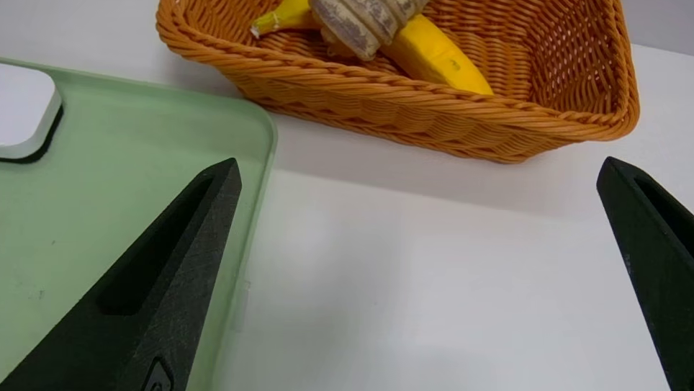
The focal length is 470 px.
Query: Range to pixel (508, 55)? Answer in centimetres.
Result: 39.1 centimetres.
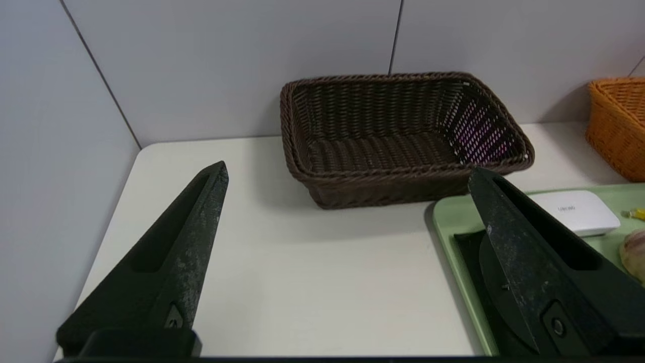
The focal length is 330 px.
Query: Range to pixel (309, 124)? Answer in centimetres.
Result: 50.1 centimetres.
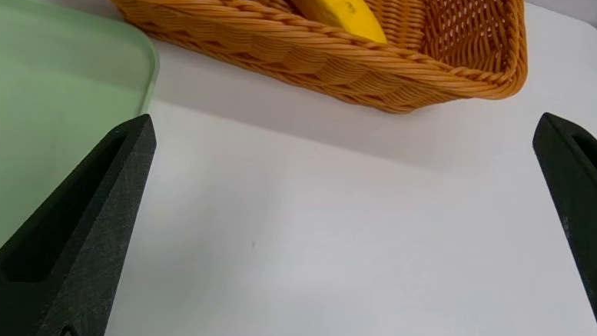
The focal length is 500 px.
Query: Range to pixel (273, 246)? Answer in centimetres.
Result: 30.3 centimetres.
